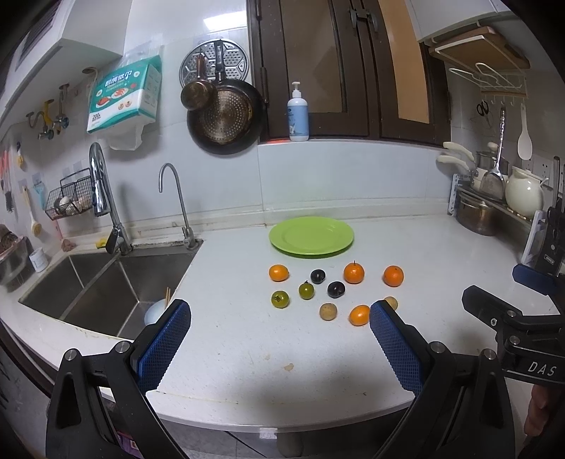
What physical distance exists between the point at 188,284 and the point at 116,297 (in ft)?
1.26

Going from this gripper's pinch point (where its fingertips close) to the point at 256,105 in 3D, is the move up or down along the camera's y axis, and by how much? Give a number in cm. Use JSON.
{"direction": "up", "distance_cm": 39.7}

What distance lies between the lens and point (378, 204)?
0.66m

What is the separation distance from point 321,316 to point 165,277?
528 mm

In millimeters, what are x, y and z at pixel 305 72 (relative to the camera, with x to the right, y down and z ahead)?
(84, -543, 547)

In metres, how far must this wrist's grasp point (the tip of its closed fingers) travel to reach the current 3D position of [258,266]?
0.35

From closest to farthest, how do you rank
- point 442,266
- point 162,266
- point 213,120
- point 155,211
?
point 442,266, point 213,120, point 162,266, point 155,211

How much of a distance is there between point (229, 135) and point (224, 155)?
7.6 centimetres

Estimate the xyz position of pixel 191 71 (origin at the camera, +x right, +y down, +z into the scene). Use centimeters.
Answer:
(-26.1, -49.5, 45.5)

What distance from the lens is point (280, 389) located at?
0.22 metres

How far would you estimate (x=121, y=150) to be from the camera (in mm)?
551

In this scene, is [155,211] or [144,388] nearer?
[144,388]

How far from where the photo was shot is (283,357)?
26.3 cm

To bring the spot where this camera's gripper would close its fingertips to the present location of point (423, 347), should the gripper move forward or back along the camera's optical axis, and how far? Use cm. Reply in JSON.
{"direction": "back", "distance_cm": 6.8}

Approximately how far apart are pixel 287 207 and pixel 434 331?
20.82 inches

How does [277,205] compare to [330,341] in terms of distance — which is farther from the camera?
[277,205]

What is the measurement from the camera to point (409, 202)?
2.154ft

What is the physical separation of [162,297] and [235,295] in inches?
16.85

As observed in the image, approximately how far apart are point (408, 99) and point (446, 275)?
628 millimetres

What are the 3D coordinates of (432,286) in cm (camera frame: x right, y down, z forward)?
(30.6, 9.3, 34.9)

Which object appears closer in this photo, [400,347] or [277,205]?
[400,347]

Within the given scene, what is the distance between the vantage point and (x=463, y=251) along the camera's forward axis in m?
0.43

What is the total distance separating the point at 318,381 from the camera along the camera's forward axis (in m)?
0.23

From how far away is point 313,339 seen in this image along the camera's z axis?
0.940 ft

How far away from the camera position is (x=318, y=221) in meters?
0.63

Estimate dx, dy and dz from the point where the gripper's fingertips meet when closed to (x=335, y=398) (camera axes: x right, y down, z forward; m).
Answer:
(0.065, 0.152, 0.068)

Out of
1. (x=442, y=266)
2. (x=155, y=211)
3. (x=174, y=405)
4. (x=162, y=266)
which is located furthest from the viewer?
(x=155, y=211)
